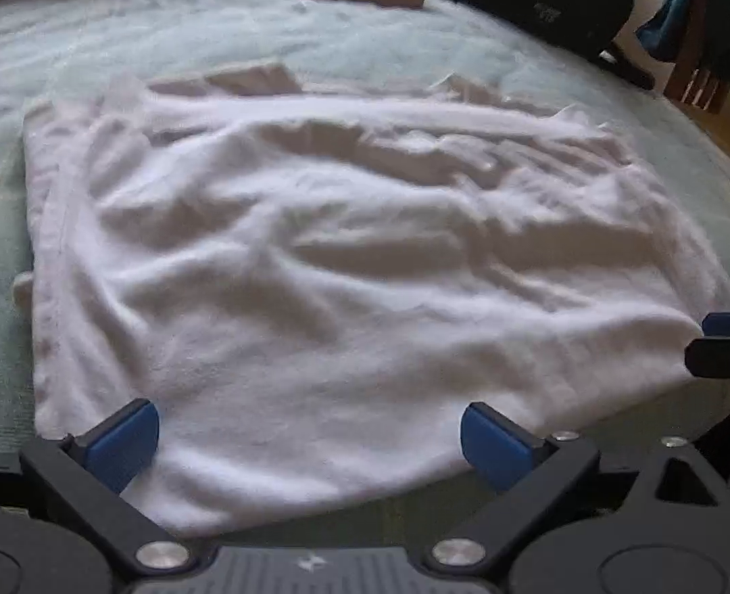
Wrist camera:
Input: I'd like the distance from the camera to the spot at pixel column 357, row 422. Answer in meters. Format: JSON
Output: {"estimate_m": 0.171}
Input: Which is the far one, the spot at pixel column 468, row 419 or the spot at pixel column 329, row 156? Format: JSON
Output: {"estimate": "spot at pixel column 329, row 156"}
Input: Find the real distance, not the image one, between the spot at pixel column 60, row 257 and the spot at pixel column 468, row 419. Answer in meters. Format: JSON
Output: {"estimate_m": 0.153}
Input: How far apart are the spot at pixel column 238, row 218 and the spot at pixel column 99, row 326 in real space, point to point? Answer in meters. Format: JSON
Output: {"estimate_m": 0.074}
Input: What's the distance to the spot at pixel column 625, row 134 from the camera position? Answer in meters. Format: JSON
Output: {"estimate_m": 0.477}
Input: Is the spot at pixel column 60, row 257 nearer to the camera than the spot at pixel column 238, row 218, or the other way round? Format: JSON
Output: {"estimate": "spot at pixel column 60, row 257"}
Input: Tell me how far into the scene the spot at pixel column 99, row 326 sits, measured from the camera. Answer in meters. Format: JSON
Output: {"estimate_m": 0.158}
